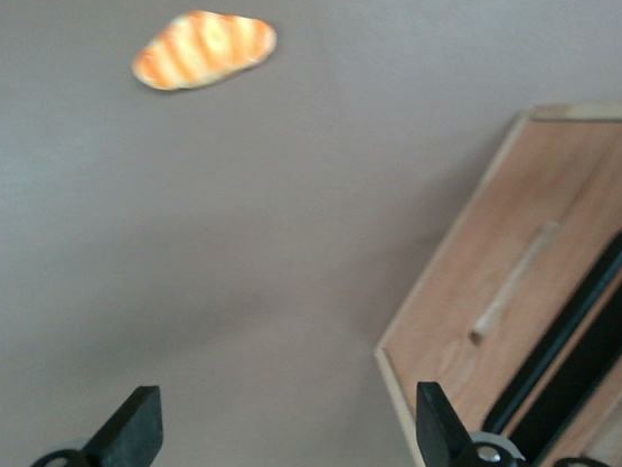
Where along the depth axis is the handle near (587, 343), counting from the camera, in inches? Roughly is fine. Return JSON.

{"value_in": 10}

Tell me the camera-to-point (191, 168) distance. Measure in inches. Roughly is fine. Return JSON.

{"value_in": 18}

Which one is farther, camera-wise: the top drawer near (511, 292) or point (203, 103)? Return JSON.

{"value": "point (203, 103)"}

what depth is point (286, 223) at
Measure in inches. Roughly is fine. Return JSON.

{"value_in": 19}

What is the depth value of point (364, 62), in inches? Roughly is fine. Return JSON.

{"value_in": 18}

